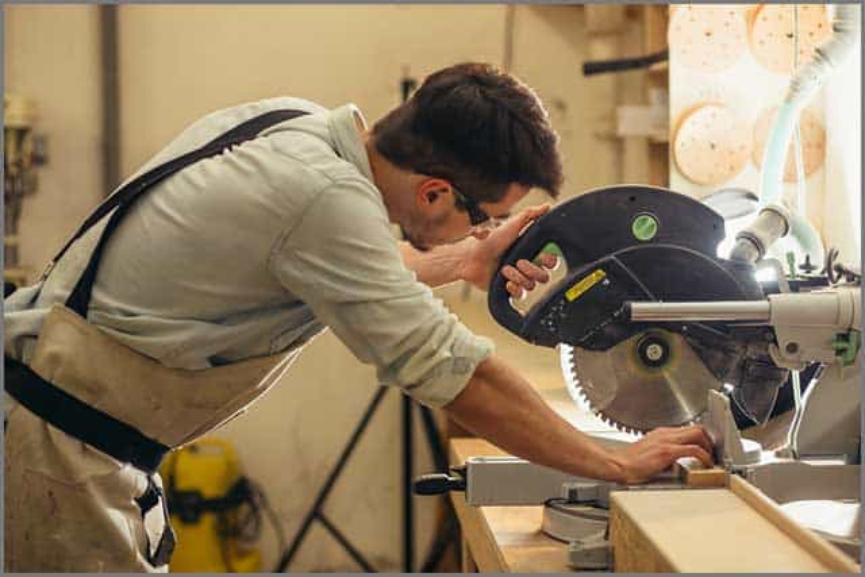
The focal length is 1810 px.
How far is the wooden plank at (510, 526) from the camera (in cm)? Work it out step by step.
Edges: (478, 438), (478, 572)
Actual span ~ 15.6 cm
Span in pixels = 572 - 438 = 134 px
Depth = focal length * actual span / span in pixels = 1810 * 15.6 / 134 = 210.7 cm
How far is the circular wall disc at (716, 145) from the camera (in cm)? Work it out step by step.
Edges: (711, 103), (711, 187)
Actual span ~ 14.4 cm
Span in pixels = 187 - 103 = 84 px
Depth = focal length * actual span / span in pixels = 1810 * 14.4 / 84 = 310.3 cm
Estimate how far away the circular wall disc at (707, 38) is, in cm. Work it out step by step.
Edges: (667, 38), (747, 38)
Actual span ~ 13.7 cm
Span in pixels = 747 - 667 = 80 px
Depth = focal length * actual span / span in pixels = 1810 * 13.7 / 80 = 310.0 cm
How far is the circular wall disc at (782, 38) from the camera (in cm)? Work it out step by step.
Edges: (748, 32), (831, 32)
Actual span ~ 13.9 cm
Span in pixels = 831 - 748 = 83 px
Depth = focal length * actual span / span in pixels = 1810 * 13.9 / 83 = 303.1 cm
